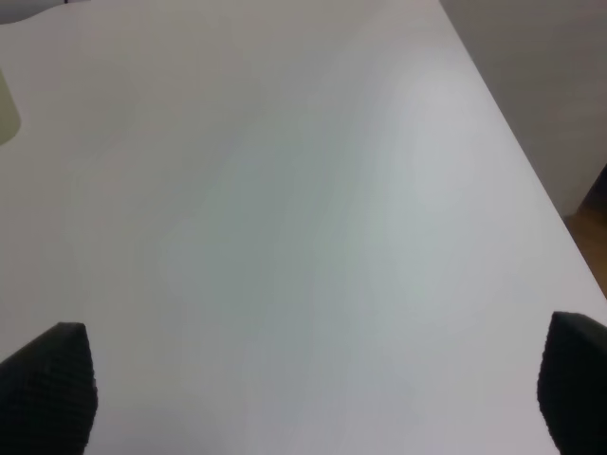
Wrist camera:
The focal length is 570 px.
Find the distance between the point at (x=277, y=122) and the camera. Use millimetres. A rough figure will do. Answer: 487 millimetres
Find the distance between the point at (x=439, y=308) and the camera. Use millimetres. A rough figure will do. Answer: 370 millimetres
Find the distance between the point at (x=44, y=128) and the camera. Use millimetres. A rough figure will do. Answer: 484 millimetres
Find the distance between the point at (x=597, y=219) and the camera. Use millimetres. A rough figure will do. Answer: 1395 millimetres
